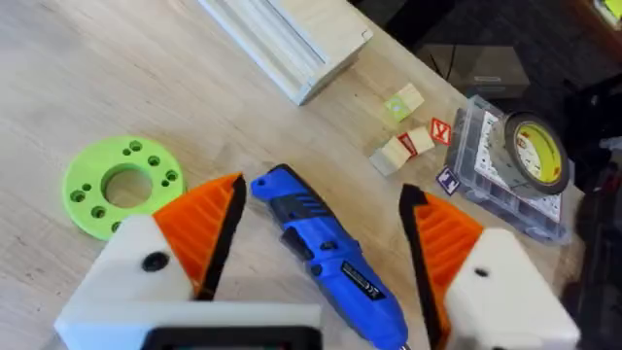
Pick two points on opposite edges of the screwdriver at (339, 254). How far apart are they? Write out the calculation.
Physical span ≈ 5.1 cm
Endpoints: (313, 275), (357, 242)
Span in pixels = √((357 − 313)² + (275 − 242)²) = 55 px
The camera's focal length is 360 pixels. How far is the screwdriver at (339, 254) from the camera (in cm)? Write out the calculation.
Depth = focal length × physical span ÷ span in pixels = 360 × 5.1 ÷ 55 = 33.4 cm
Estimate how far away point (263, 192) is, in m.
0.324
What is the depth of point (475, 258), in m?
0.156
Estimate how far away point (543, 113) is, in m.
2.069
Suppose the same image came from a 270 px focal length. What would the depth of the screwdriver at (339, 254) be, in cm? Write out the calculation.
Depth = focal length × physical span ÷ span in pixels = 270 × 5.1 ÷ 55 = 25.0 cm
